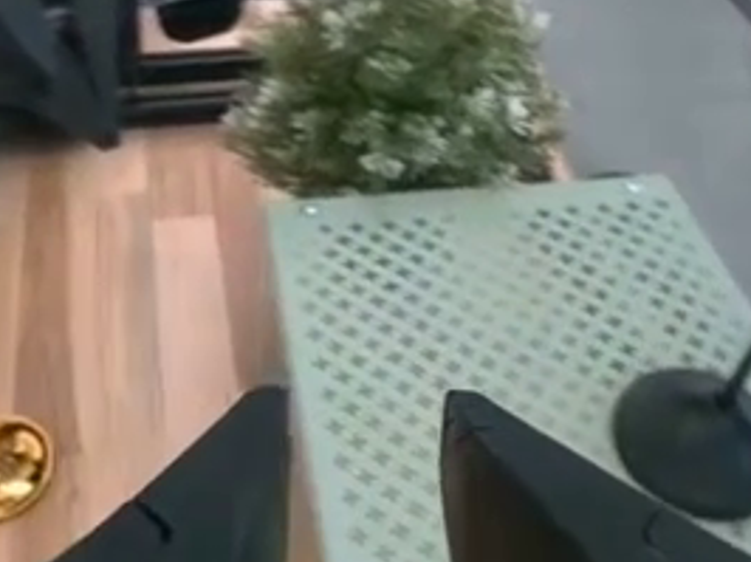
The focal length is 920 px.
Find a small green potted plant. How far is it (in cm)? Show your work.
Pixel: (402, 100)
Endpoints: (260, 74), (536, 58)
Span in the image = sqrt((536 - 260)^2 + (74 - 58)^2) = 276 px
Real span: about 14.5 cm
Distance from the camera = focal length * real span / span in the image = 920 * 14.5 / 276 = 48.3 cm
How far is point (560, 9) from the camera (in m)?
2.449
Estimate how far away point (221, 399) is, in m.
0.541
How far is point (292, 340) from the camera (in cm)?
39.9
